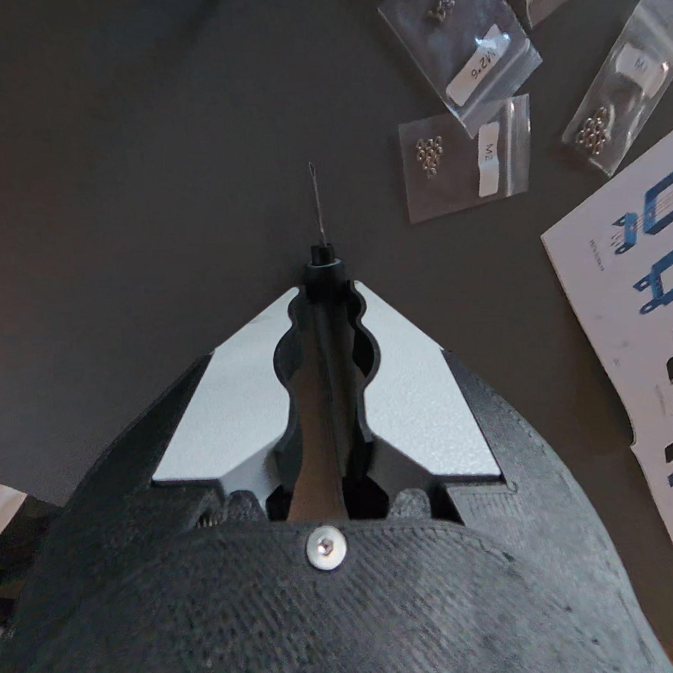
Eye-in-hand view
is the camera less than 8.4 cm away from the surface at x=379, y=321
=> no
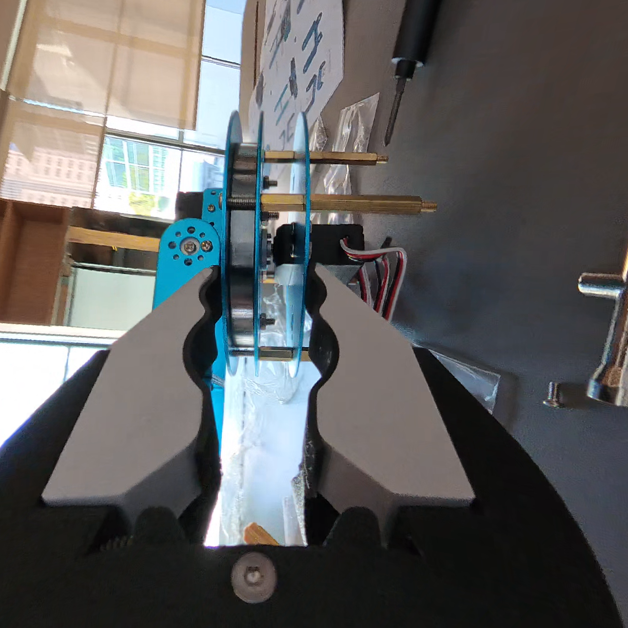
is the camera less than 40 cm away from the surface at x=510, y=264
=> yes
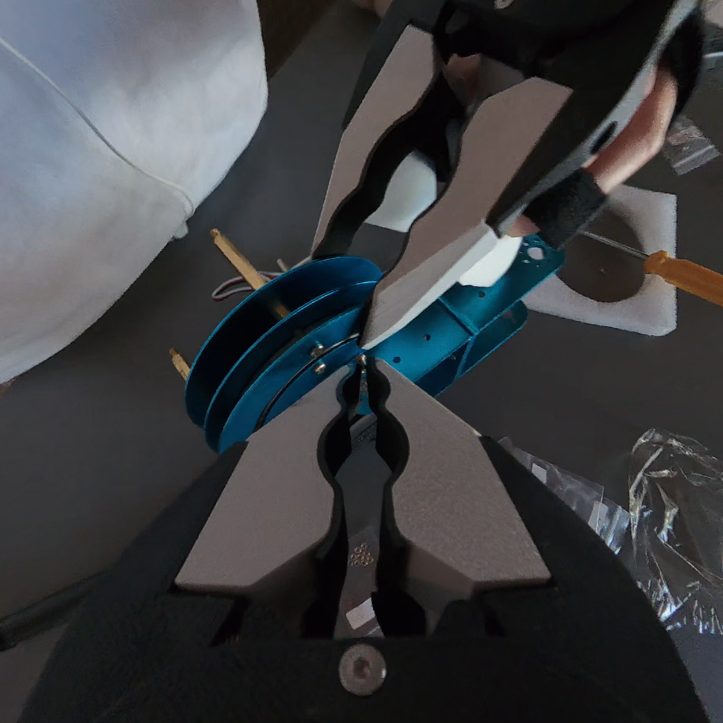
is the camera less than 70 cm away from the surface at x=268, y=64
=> yes
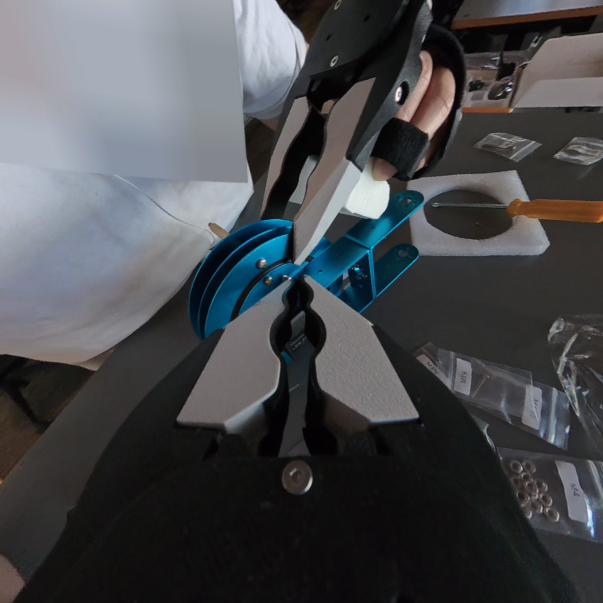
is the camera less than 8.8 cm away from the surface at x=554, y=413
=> no
